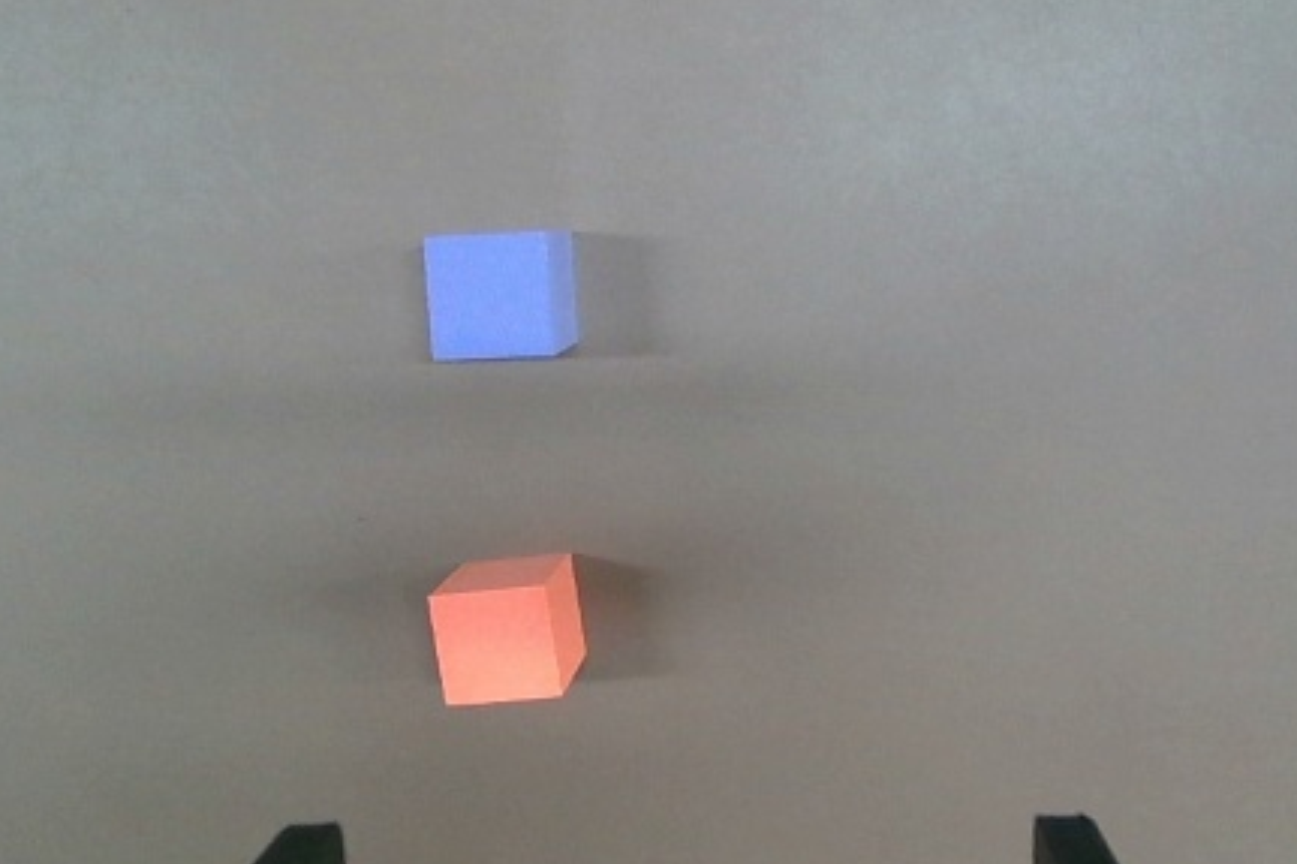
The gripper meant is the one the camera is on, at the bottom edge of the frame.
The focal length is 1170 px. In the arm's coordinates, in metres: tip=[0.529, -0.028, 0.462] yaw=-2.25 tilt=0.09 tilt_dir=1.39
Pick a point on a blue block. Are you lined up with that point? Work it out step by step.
Blue block: at (498, 287)
Where the gripper would land: (809, 386)
Offset right in the picture ~ -0.147 m
Offset up in the picture ~ 0.058 m
Picture right, in the arm's axes = (cos(yaw), sin(yaw)) = (cos(-2.25), sin(-2.25)) = (-0.628, -0.778)
Picture up, in the arm's axes = (-sin(yaw), cos(yaw)) = (0.778, -0.628)
Move = offset right * picture right + offset up * picture up = -0.147 * (-0.628, -0.778) + 0.058 * (0.778, -0.628) = (0.137, 0.078) m
Target = tip + move = (0.529, -0.028) + (0.137, 0.078) = (0.666, 0.050) m
Distance to move = sqrt(0.137**2 + 0.078**2) = 0.158 m
Lined up (within 0.02 m)? 0.158 >= 0.02, so no
